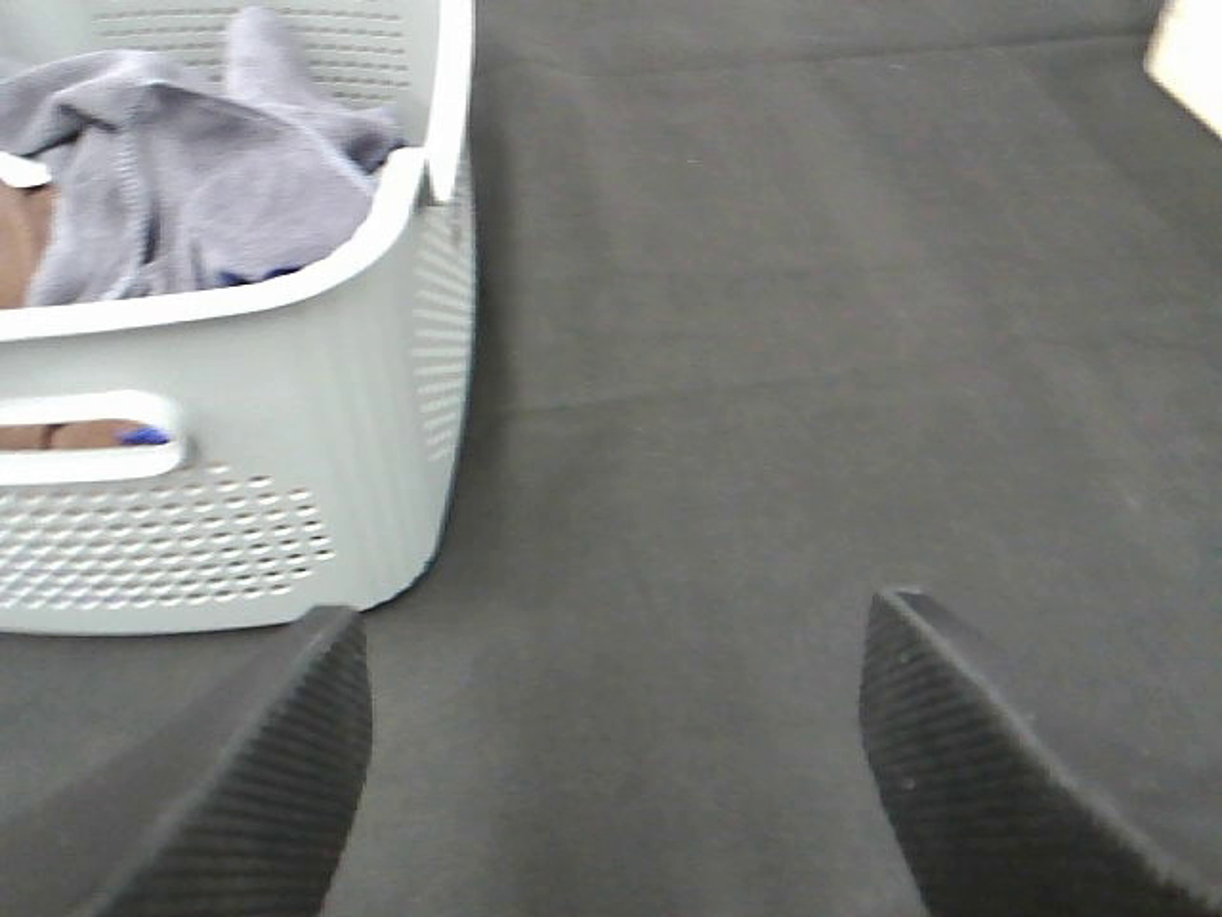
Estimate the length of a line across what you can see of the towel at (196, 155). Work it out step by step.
Real size: about 17.1 cm
Opposite edges: (53, 182), (393, 120)
Size in the image = sqrt((393 - 53)^2 + (182 - 120)^2) = 346 px
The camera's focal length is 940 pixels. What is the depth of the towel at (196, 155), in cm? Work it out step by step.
Depth = focal length * real size / size in the image = 940 * 17.1 / 346 = 46.5 cm
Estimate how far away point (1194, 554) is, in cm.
42.6
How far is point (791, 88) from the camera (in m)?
0.680
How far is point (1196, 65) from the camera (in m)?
0.686
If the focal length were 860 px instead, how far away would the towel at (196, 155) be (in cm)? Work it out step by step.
Depth = focal length * real size / size in the image = 860 * 17.1 / 346 = 42.5 cm
